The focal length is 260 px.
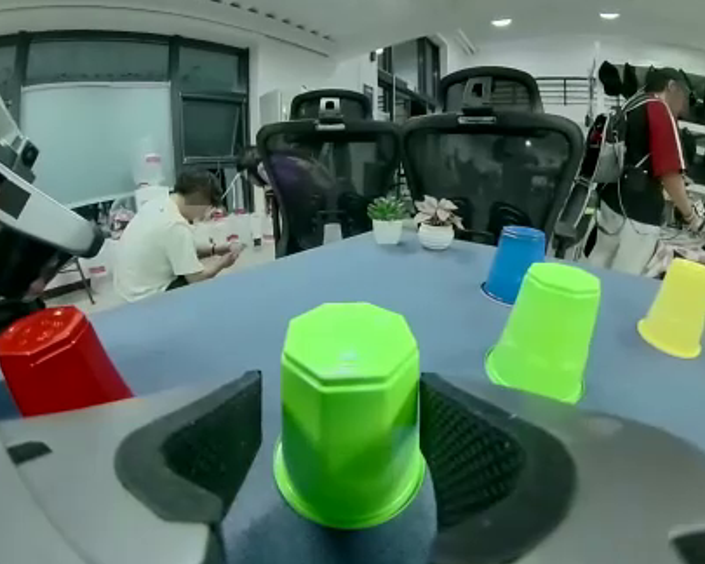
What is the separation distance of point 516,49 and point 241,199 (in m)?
6.861

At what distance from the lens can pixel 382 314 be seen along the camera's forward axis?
10.8 cm

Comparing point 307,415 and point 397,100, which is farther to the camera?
point 397,100

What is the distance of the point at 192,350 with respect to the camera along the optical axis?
0.644 feet

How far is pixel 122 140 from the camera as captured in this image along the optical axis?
6.398 feet

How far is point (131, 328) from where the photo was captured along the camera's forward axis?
0.699 feet

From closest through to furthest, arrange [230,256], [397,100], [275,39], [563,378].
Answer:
[563,378]
[230,256]
[275,39]
[397,100]

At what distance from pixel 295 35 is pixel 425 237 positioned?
385.6 centimetres

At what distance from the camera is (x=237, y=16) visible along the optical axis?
1938 mm

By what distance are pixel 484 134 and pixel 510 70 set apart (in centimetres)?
18.9

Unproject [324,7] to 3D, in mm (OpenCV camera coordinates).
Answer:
(-293, -3175, 2102)

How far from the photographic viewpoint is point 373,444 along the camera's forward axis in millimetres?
83

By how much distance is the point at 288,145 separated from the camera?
0.818 meters

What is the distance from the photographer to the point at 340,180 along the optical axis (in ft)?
2.947

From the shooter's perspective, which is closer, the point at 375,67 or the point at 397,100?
the point at 375,67

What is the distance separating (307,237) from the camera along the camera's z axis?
1072 mm

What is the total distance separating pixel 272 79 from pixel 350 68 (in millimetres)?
1578

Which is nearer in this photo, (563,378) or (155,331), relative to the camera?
(563,378)

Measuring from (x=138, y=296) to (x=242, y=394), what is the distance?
1367 mm

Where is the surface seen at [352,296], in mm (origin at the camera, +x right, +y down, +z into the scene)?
(0, 17, 296)

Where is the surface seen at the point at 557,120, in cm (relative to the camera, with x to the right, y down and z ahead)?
(50.0, -36.9, 46.9)

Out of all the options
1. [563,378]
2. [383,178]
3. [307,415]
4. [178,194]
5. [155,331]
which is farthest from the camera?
[178,194]

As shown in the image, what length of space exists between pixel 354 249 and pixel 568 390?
14.57 inches
